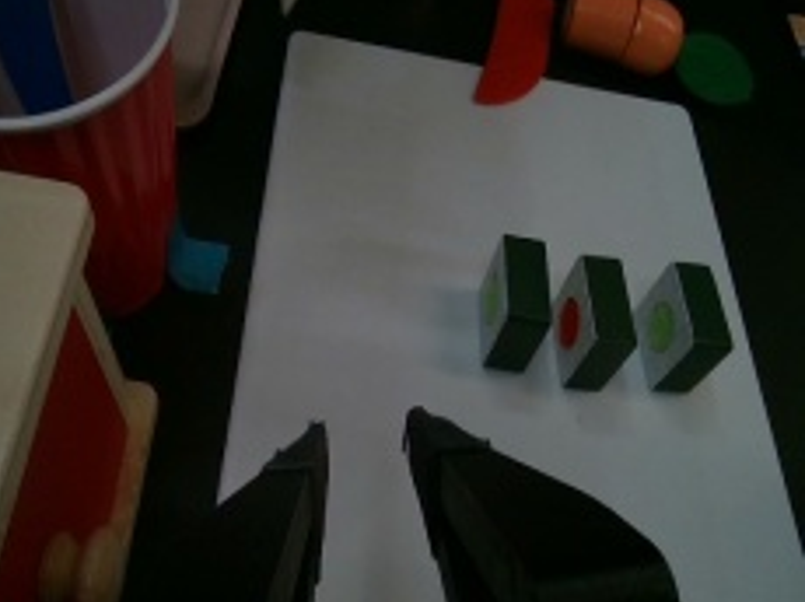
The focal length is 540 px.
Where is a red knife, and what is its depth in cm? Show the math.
Location: (516, 8)
Edge pixels: (501, 1), (556, 13)
Span in the image = √((556 − 501)² + (13 − 1)²) = 56 px
Real span ≈ 3.8 cm
Distance = focal length × real span / span in the image = 540 × 3.8 / 56 = 36.6 cm
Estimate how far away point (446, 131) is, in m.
0.312
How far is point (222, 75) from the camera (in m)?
0.313
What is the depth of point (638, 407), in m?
0.257
